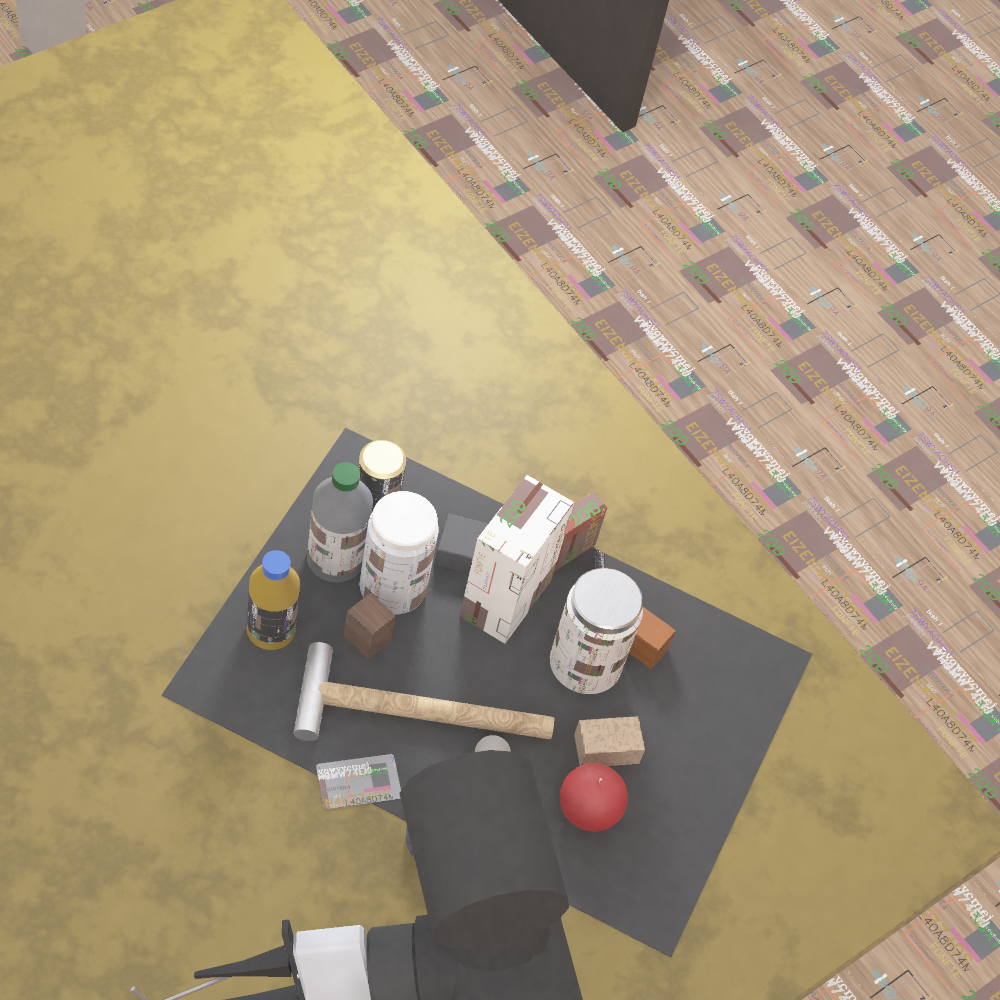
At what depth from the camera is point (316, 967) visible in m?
1.68

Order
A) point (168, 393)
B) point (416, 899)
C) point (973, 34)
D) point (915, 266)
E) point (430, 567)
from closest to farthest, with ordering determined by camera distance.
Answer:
point (416, 899) → point (430, 567) → point (168, 393) → point (915, 266) → point (973, 34)

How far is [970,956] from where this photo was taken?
9.811ft

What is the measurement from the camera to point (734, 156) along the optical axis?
383.7 centimetres

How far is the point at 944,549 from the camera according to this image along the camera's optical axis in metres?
3.39

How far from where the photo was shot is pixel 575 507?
234.3cm

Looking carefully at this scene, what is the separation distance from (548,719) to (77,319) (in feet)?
2.56

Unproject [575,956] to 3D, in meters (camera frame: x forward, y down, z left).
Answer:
(2.127, 0.477, -0.079)

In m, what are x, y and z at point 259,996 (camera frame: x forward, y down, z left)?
(1.719, 0.419, 0.203)

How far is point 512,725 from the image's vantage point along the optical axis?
2.24m

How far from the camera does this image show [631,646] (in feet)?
7.63

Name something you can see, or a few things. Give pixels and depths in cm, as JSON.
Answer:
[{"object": "hammer", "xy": [399, 704], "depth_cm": 223.6}, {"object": "card", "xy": [358, 781], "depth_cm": 220.3}]

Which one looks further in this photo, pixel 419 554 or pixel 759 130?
pixel 759 130

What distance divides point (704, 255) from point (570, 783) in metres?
1.71

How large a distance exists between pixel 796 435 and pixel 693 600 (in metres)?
1.15

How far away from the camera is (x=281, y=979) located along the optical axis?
2071 mm

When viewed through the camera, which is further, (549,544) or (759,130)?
(759,130)

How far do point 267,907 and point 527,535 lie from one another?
480mm
